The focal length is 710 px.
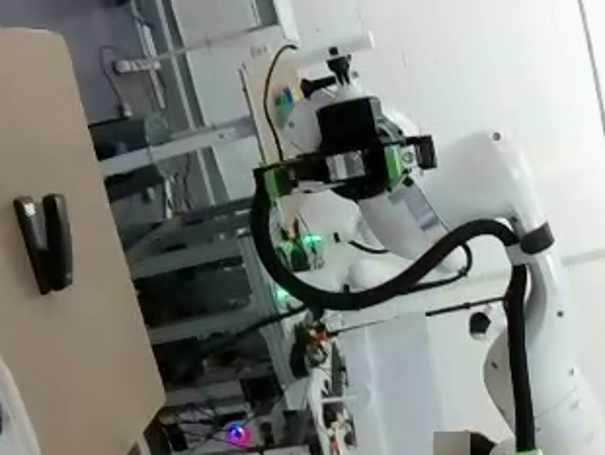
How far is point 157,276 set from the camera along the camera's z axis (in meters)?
2.766

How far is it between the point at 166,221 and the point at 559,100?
7.639ft

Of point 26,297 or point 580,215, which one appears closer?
point 26,297

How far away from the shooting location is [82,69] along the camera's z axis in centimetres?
308.2

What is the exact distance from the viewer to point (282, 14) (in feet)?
11.136

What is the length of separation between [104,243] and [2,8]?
1869mm

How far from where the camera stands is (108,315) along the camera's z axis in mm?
969

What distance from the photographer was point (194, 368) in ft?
9.446

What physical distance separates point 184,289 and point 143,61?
1.471 metres

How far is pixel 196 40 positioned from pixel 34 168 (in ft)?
11.312

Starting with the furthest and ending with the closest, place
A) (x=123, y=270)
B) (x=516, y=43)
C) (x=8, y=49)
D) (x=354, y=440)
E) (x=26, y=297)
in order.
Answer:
(x=516, y=43) → (x=354, y=440) → (x=123, y=270) → (x=8, y=49) → (x=26, y=297)

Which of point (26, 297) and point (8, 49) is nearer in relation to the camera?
point (26, 297)

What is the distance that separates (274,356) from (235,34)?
218.5 centimetres

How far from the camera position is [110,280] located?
100.2 cm

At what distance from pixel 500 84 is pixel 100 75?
220.8cm

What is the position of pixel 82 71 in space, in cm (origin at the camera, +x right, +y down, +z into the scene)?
(-98.9, -72.2, 307.5)

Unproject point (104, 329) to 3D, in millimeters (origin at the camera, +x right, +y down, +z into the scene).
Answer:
(-275, 138, 952)

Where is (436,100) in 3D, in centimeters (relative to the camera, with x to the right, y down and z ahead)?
(77.2, -74.3, 403.3)

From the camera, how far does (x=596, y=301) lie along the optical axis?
4.100m

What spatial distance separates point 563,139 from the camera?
3951 millimetres

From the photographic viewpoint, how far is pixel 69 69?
996mm

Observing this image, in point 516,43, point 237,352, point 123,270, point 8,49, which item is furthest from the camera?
point 516,43

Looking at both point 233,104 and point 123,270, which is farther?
point 233,104
